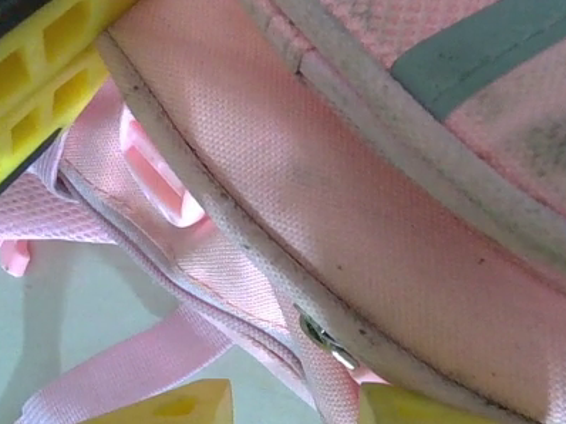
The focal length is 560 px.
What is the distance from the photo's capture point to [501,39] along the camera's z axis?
0.076 m

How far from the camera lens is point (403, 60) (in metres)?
0.077

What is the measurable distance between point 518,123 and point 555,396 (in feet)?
0.120

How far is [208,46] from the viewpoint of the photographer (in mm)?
92

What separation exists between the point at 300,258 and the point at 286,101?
0.080ft

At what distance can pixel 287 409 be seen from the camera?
0.197 m

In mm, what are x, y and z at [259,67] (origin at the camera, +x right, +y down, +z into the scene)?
(-4, -23, 89)

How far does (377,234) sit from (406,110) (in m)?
0.019

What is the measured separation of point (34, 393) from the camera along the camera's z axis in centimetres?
21.9

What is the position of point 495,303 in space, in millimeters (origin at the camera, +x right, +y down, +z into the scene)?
(30, 13, 79)

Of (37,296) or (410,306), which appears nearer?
(410,306)

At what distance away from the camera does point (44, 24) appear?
0.260 feet

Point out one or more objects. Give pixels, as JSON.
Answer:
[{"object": "metal zip slider", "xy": [327, 342]}]

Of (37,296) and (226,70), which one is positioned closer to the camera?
(226,70)

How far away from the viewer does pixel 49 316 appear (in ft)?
0.734

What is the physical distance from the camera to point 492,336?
7.8 centimetres
